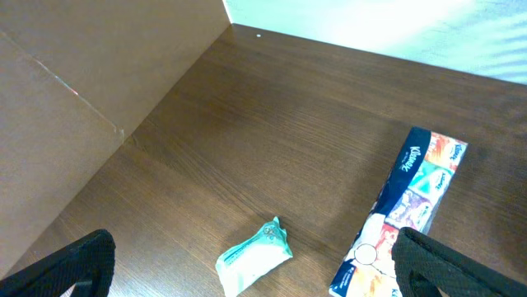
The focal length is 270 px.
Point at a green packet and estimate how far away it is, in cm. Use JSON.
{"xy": [251, 258], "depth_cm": 37.2}
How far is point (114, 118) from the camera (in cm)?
56.2
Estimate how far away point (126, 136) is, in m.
0.606
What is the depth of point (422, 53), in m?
0.508
